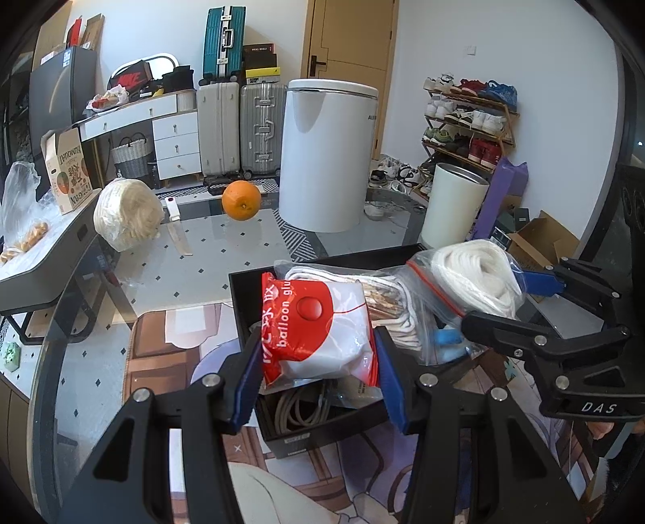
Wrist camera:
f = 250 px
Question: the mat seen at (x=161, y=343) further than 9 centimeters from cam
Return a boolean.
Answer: True

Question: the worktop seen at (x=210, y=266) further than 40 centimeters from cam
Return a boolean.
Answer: False

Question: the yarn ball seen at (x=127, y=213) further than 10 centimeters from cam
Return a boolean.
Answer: True

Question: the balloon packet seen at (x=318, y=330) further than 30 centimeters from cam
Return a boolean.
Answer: False

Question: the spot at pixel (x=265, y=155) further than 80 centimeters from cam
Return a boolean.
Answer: True

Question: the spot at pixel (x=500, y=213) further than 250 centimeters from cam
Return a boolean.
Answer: False

